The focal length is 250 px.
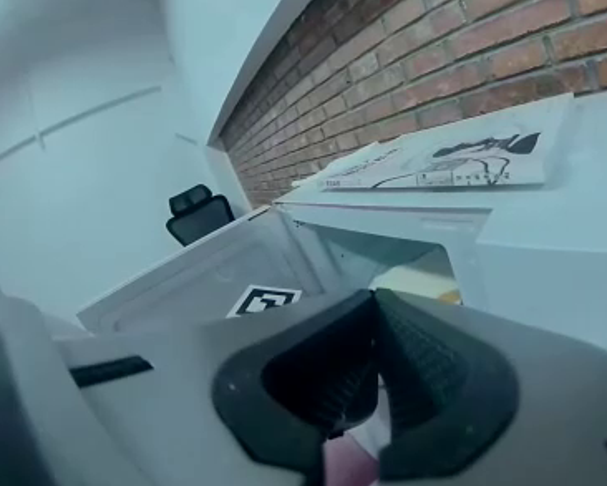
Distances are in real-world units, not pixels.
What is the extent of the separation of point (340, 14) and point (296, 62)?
0.294 m

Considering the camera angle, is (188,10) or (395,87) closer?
(395,87)

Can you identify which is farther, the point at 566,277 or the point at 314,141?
the point at 314,141

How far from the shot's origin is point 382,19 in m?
0.381

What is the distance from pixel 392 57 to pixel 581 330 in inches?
22.95

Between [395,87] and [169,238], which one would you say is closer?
[395,87]

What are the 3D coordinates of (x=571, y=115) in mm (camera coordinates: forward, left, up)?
(104, -206, 87)

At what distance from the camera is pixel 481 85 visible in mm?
306

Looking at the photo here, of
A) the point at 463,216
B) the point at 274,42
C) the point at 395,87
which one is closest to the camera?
the point at 463,216

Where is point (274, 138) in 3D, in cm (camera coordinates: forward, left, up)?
(121.5, 16.5, 51.1)

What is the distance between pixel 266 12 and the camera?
1.650 feet

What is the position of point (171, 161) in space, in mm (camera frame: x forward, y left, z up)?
(2261, 1257, 675)

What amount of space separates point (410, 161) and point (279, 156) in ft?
3.831

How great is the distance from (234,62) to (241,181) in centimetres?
159.4

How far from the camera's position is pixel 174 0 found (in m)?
1.259

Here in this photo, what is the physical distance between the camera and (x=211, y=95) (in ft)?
4.353

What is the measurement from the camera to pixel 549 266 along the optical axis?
67 millimetres

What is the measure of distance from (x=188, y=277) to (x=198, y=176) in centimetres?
225.3

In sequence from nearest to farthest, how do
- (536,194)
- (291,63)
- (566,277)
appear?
(566,277) < (536,194) < (291,63)

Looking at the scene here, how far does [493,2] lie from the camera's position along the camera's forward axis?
0.638ft

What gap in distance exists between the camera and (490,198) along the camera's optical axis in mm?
105

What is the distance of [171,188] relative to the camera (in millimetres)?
2308

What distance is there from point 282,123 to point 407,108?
0.697 m
